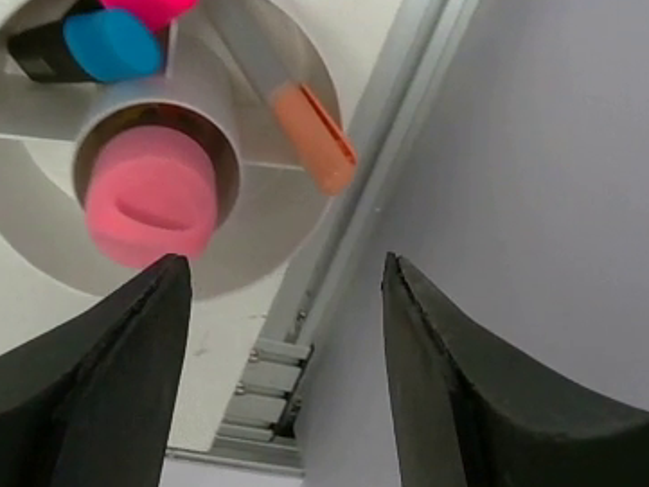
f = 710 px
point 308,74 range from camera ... 0.284 metres.
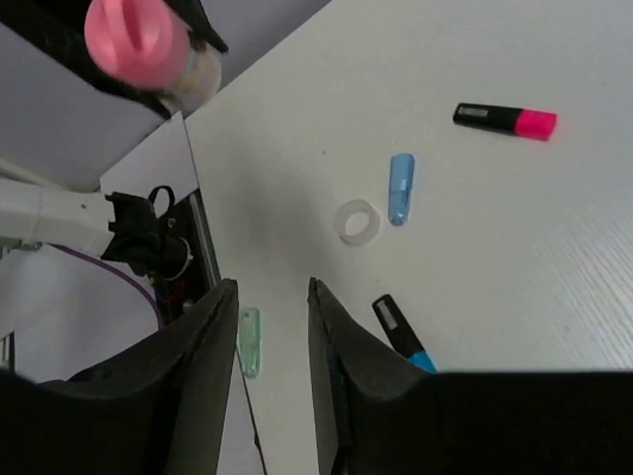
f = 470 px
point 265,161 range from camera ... 0.678 metres.
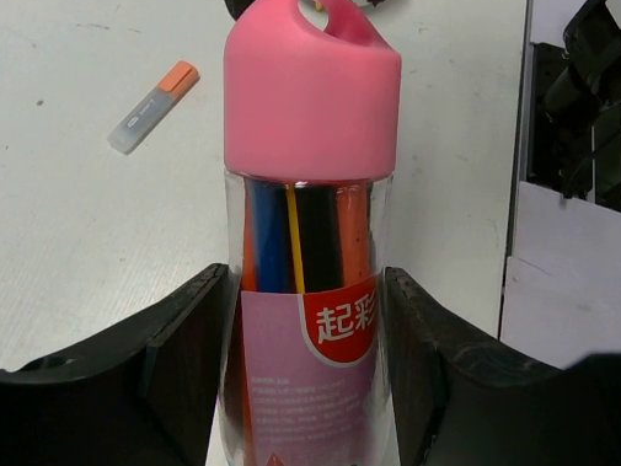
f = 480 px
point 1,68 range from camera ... 0.485 metres.
